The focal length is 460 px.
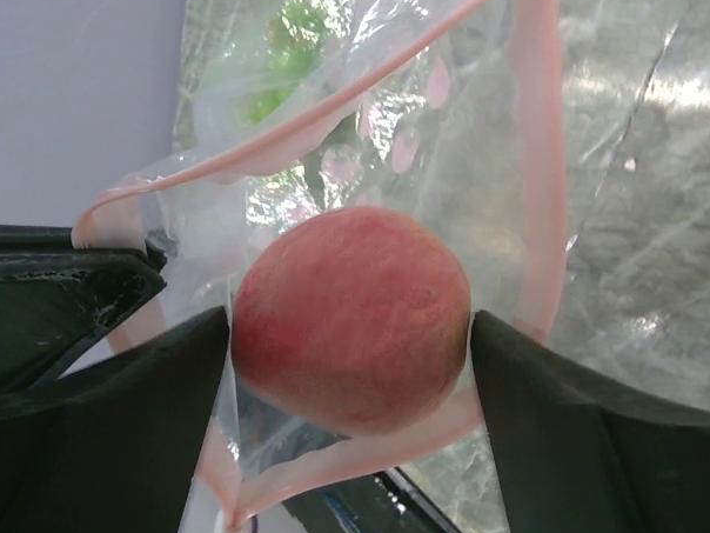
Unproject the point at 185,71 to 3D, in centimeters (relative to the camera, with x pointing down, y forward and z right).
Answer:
(-22.8, 53.8, -19.9)

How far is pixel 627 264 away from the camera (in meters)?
0.219

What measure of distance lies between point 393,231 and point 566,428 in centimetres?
6.7

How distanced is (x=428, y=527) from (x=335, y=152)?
28.4cm

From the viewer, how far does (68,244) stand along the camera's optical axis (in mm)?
112

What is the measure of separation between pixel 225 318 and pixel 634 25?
21.9 centimetres

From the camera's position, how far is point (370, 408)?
0.398ft

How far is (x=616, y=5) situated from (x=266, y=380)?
0.747 ft

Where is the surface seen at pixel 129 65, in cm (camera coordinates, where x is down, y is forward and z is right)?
(-23.7, 54.3, -26.6)

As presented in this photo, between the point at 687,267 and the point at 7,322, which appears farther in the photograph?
the point at 687,267

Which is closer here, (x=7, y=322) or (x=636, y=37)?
(x=7, y=322)

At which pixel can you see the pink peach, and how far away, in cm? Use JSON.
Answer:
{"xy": [349, 312], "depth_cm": 12.0}

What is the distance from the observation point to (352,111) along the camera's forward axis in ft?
1.094

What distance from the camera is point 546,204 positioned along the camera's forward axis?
0.795ft

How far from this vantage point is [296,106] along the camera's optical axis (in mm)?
386

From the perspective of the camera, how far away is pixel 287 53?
15.48 inches

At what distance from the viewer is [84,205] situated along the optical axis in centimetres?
58.1

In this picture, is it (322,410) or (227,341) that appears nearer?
(322,410)
